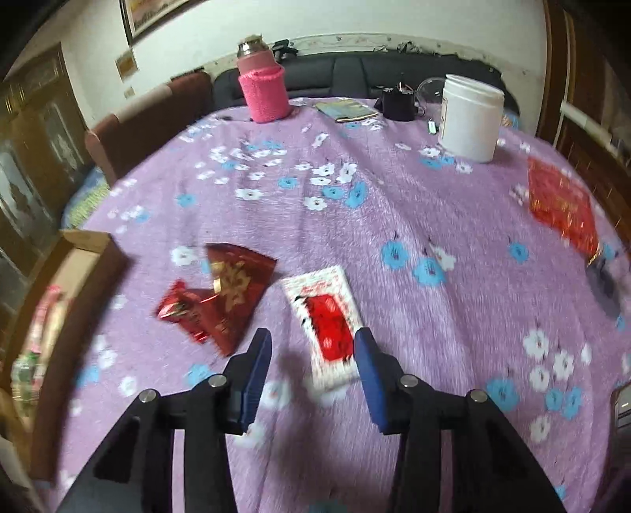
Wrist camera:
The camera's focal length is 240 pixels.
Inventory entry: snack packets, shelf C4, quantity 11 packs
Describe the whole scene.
A black two-fingered gripper reaches over a surface covered with a purple cloth patterned with white and blue flowers. Shiny red and white-and-red packets lie on the cloth, with a brown box to the left and a pink container and a white tub towards the back. Behind them are dark upholstered seating, a pale wall and wooden furniture.
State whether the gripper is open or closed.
The gripper is open.
Roughly how far is the point at column 488, row 334 from the white-and-red sachet near column 327, row 324 in the actual scene?
10.5 cm
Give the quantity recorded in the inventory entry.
11 packs
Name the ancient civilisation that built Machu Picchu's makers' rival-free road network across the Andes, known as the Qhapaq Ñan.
The Inca built the Qhapaq Ñan road network.
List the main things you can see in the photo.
There is a flowered purple cloth, several packets, a brown box, a pink container with a metallic top, a white tub, a small black object and a black gripper.
